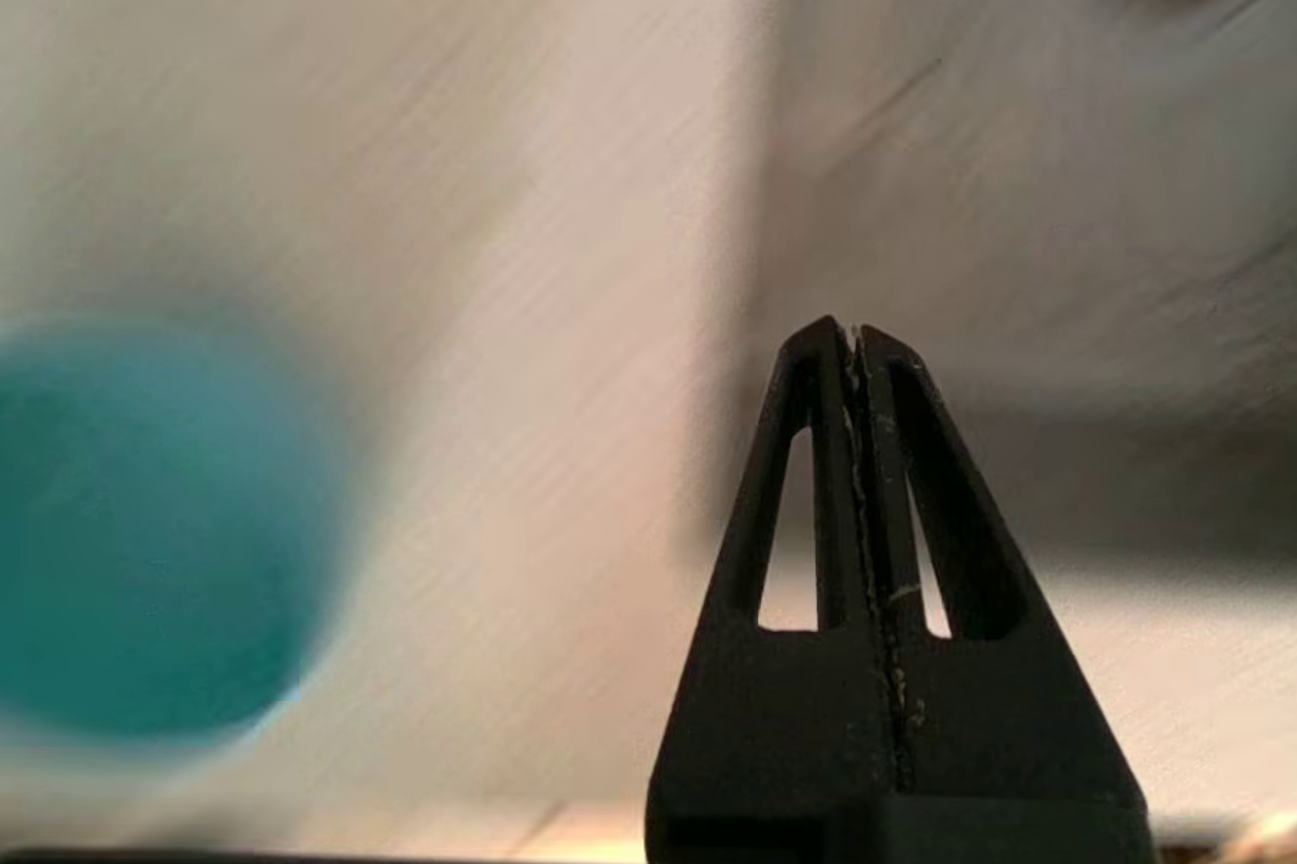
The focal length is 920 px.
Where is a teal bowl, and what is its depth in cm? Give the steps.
Location: (86, 536)
Endpoints: (91, 331), (91, 735)
Apparent span = 735 − 331 = 404 px
Physical span ≈ 12.1 cm
Depth = focal length × physical span / apparent span = 920 × 12.1 / 404 = 27.6 cm
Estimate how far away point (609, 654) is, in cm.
31.0
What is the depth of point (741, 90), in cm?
28.5
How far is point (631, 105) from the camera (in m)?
0.280
